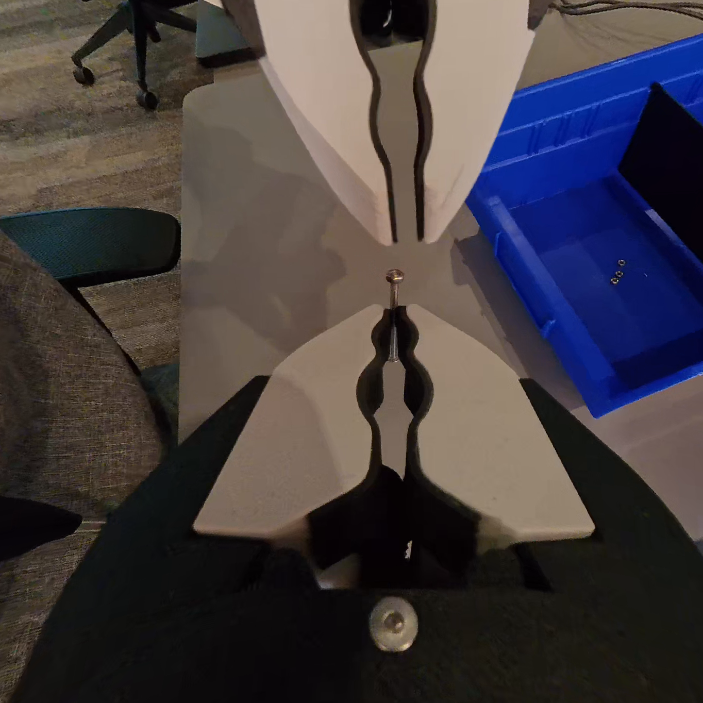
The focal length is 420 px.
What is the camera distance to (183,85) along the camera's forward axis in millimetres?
1758

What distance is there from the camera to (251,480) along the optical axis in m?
0.075

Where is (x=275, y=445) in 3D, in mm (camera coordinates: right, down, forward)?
(-13, 17, 81)

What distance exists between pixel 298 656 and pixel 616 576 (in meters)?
0.044

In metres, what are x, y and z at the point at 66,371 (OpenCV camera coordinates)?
(-0.191, 0.012, 0.310)

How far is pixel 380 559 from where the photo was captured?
25.7 centimetres

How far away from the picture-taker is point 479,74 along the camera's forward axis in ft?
0.304

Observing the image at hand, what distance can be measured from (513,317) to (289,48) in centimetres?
25.7

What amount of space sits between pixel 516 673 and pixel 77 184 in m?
1.942

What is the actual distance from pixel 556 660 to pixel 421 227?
10.1 centimetres

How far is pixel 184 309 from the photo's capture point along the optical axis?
361mm

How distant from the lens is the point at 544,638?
48 millimetres

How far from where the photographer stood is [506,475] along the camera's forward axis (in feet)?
0.234

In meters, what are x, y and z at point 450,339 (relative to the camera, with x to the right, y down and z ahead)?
(0.027, -0.004, 0.107)

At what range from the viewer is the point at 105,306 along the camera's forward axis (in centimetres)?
132.5

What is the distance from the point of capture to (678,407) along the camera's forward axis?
25.9 centimetres
